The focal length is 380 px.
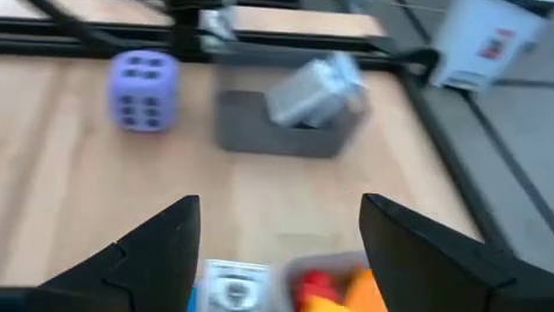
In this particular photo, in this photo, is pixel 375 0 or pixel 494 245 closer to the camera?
pixel 494 245

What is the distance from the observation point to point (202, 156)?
0.488m

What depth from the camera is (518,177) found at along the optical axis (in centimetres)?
183.7

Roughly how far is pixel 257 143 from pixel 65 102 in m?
0.275

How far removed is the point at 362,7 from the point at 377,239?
2.789 metres

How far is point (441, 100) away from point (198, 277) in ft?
6.618

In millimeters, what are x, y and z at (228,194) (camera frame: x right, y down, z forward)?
(-60, 46, 460)

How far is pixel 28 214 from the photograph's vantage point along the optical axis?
39.1cm

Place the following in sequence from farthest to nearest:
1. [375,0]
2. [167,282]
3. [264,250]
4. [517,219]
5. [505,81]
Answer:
[375,0] → [505,81] → [517,219] → [264,250] → [167,282]

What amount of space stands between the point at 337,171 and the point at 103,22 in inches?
17.57

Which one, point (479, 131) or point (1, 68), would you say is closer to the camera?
point (1, 68)

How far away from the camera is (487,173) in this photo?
1.820 m

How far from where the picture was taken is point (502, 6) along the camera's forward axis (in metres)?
1.766

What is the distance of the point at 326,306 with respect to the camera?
0.310m

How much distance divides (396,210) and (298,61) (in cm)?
54.0

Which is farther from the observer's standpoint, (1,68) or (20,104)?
(1,68)

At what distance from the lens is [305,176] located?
50.1 cm

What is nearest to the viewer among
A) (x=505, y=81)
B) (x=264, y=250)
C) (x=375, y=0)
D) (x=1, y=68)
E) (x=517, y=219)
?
(x=264, y=250)

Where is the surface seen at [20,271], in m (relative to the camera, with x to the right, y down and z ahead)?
(-0.252, 0.114, 0.353)

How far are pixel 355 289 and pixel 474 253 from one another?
0.295 metres

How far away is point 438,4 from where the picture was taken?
2.862 m

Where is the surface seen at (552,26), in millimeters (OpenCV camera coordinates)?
(2006, -954, 2927)

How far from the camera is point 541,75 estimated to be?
2457 mm
